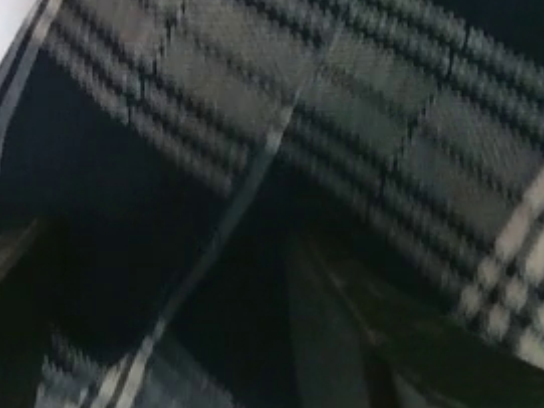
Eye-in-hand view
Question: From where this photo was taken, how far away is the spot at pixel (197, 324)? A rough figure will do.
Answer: Looking through the camera, the spot at pixel (197, 324) is about 6 in away.

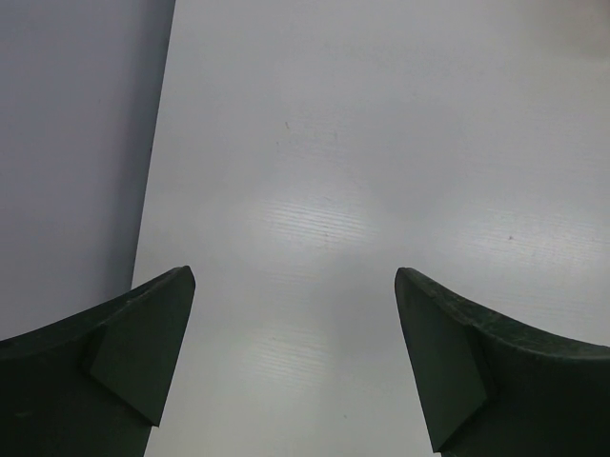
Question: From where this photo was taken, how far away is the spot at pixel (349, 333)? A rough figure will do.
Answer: Looking through the camera, the spot at pixel (349, 333) is about 15 in away.

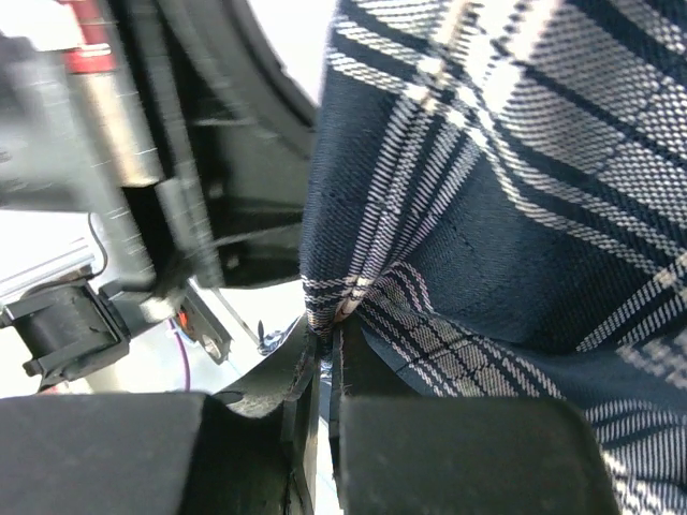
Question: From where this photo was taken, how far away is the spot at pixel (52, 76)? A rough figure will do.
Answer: Looking through the camera, the spot at pixel (52, 76) is about 4 in away.

